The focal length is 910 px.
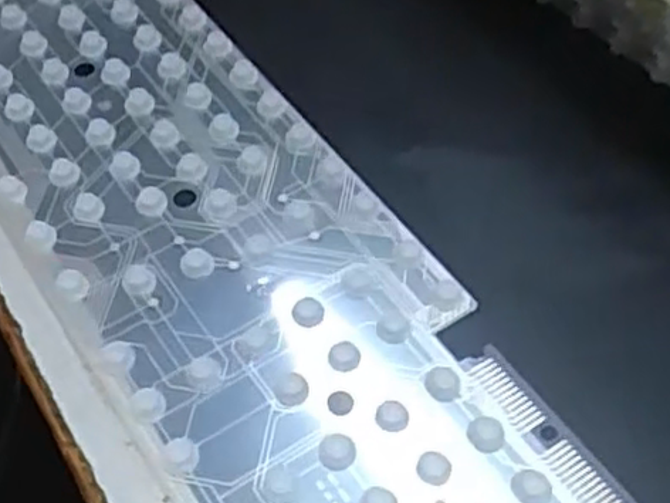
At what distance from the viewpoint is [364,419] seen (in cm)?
26.3

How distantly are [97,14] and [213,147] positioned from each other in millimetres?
85

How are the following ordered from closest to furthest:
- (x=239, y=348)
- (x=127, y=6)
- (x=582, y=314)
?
(x=239, y=348) → (x=582, y=314) → (x=127, y=6)

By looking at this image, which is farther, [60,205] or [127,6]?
[127,6]

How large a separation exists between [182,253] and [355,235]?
58 millimetres

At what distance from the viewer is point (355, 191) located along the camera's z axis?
1.026ft

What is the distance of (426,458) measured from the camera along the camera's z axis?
254mm

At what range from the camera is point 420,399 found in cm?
26.7

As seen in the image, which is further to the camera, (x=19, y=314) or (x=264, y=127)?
(x=264, y=127)

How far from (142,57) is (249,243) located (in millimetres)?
100

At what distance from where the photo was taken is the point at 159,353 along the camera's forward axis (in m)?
0.272

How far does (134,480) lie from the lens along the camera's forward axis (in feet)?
0.814

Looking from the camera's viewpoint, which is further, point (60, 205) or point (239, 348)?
point (60, 205)

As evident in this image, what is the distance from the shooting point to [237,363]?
10.69 inches

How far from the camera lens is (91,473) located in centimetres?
24.9

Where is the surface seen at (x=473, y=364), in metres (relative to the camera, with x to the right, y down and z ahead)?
(0.041, 0.034, 0.275)

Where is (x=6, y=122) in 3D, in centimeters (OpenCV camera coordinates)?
(-12.1, -4.7, 32.5)

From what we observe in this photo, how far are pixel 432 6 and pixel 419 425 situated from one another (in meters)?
0.248

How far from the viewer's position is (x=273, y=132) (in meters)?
0.328

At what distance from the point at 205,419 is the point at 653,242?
0.165 metres

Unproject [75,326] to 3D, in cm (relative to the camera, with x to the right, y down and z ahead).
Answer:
(-8.2, 2.3, 27.7)

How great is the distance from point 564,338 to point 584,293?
0.016 metres

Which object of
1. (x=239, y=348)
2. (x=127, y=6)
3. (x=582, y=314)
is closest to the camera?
(x=239, y=348)
